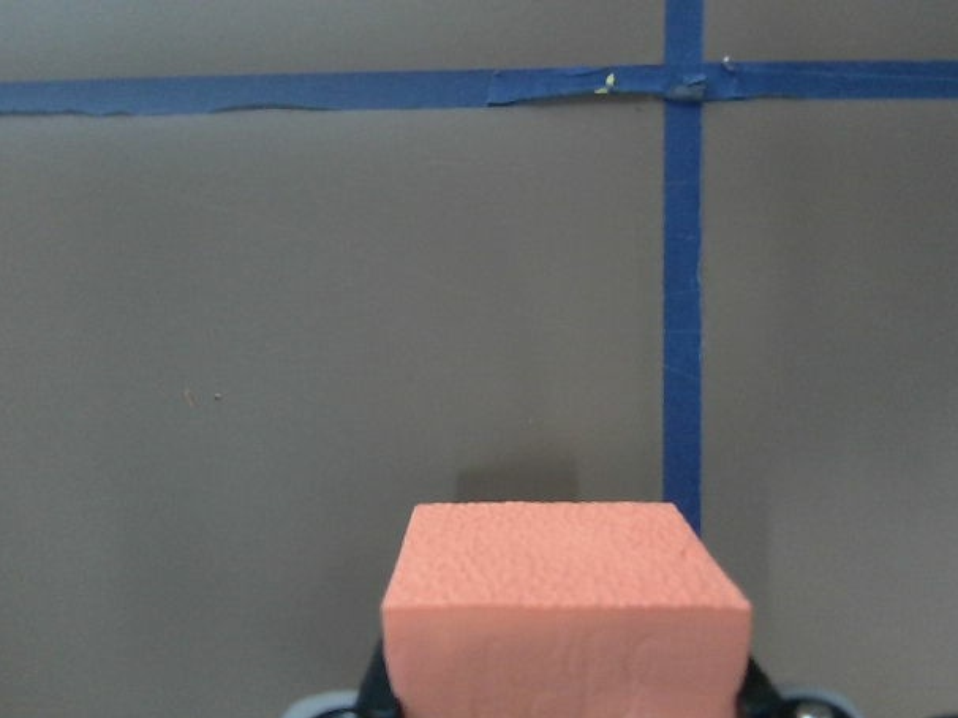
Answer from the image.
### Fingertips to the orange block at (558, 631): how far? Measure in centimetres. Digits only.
3.3

